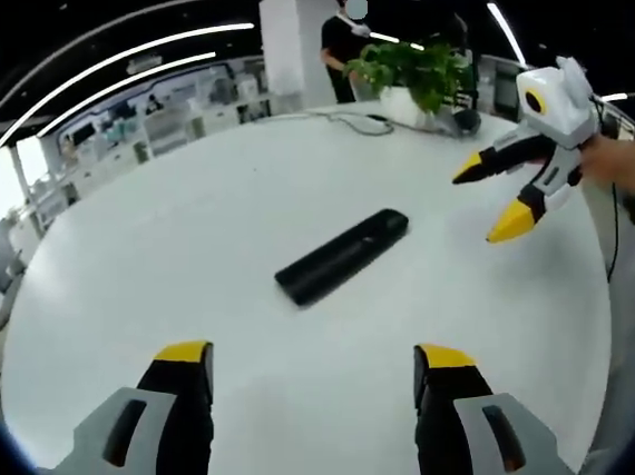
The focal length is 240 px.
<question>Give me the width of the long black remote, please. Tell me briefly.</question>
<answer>Around 3.8cm across.</answer>
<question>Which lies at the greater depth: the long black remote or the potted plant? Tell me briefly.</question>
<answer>Looks like the potted plant.</answer>
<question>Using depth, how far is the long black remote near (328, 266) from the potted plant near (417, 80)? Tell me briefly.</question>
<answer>Approximately 58.3cm.</answer>
